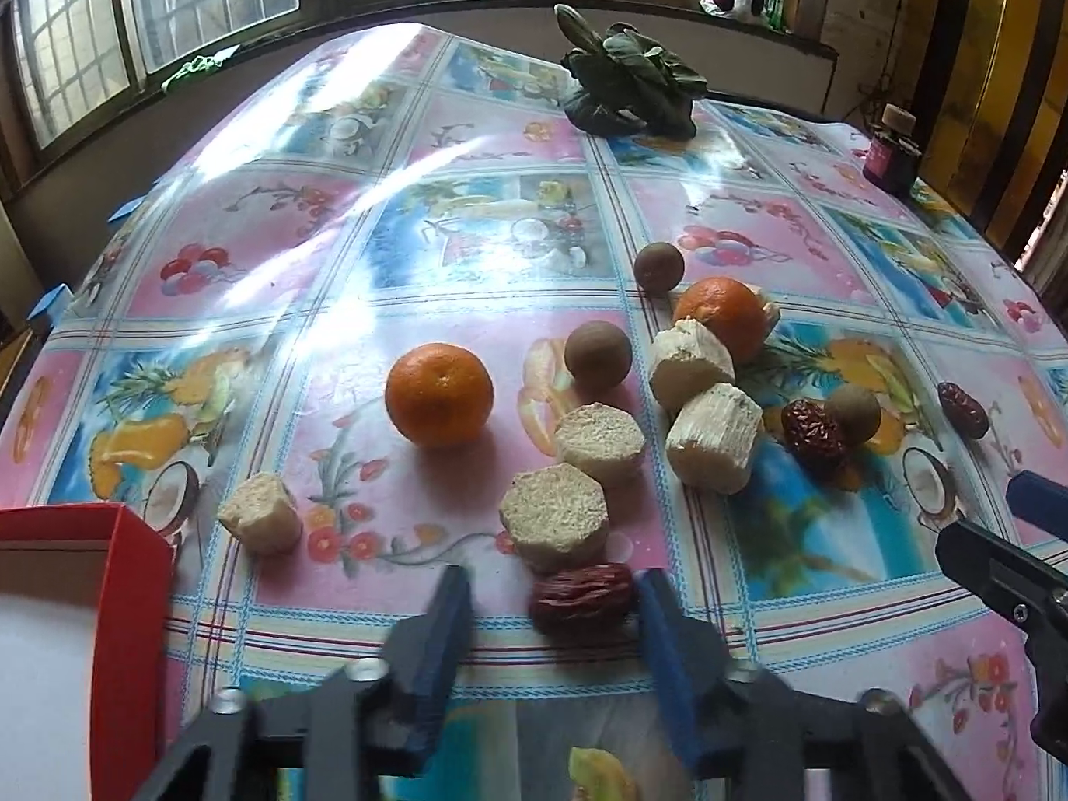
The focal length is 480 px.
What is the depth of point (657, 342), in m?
0.151
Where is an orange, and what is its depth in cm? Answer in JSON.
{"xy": [439, 389], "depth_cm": 13.4}
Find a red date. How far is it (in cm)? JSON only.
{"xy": [586, 599], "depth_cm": 11.4}
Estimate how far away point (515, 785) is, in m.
0.100
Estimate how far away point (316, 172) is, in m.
0.246
